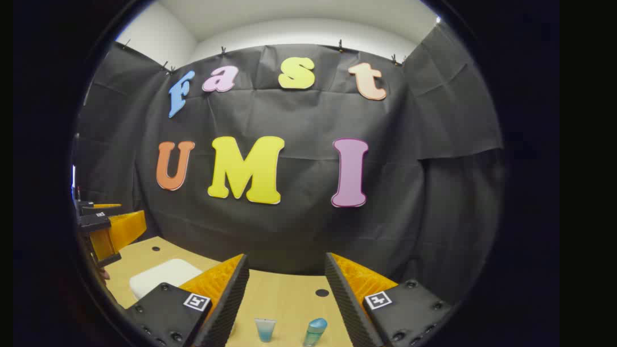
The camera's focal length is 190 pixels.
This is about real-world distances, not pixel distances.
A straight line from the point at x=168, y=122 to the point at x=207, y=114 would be 12.7 inches long.
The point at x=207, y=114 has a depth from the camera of 35.0 inches.
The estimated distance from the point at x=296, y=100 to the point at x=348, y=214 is 26.0 inches.
